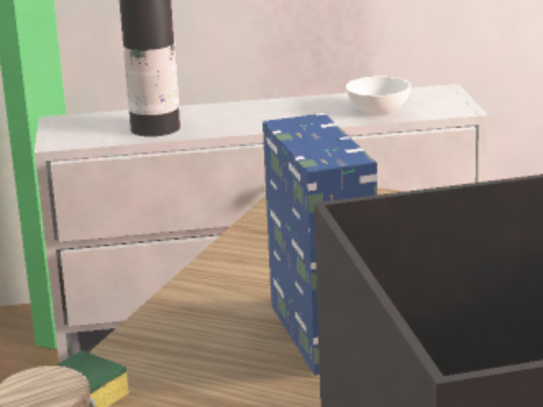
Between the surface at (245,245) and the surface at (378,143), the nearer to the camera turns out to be the surface at (245,245).
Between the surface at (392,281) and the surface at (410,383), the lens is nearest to the surface at (410,383).
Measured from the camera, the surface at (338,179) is 1122 millimeters away.
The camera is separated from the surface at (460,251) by 1057 millimeters.
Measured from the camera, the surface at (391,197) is 1024 millimeters away.
